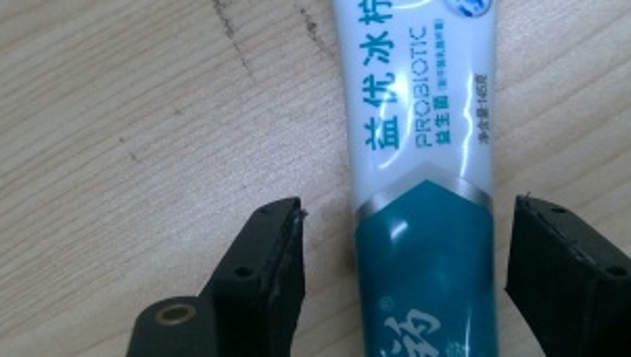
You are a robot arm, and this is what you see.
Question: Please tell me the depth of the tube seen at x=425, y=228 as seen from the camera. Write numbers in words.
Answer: Ten centimetres

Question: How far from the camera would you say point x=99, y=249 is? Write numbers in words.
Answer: Fourteen centimetres

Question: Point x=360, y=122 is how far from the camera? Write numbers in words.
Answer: Eleven centimetres

